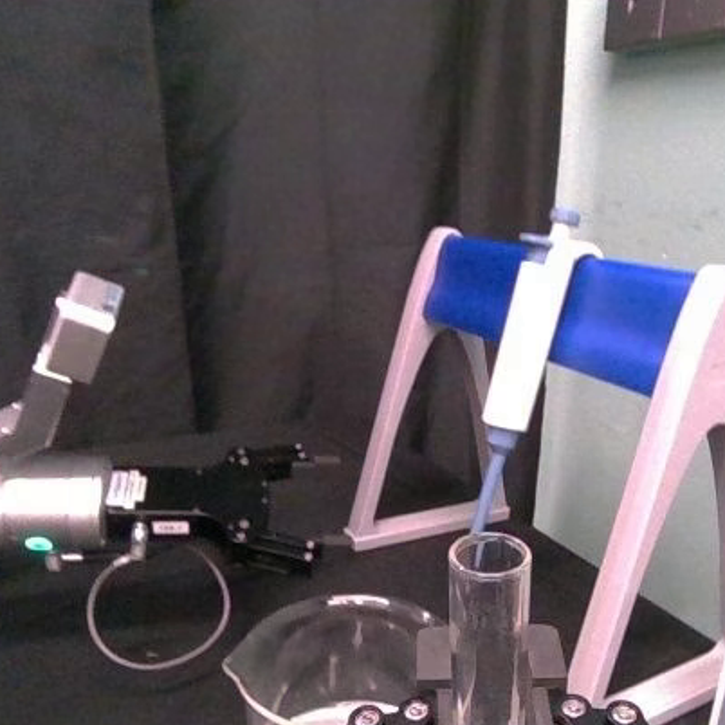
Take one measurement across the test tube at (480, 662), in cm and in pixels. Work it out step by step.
Physical span ~ 1.5 cm
Opposite edges: (451, 662), (527, 662)
Apparent span = 527 - 451 = 76 px
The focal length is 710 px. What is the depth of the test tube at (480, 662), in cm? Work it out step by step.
Depth = focal length * physical span / apparent span = 710 * 1.5 / 76 = 14.0 cm
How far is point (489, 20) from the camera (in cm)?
84.6
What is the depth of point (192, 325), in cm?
84.1
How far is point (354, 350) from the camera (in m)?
0.94
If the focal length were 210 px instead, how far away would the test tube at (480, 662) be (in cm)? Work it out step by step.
Depth = focal length * physical span / apparent span = 210 * 1.5 / 76 = 4.1 cm
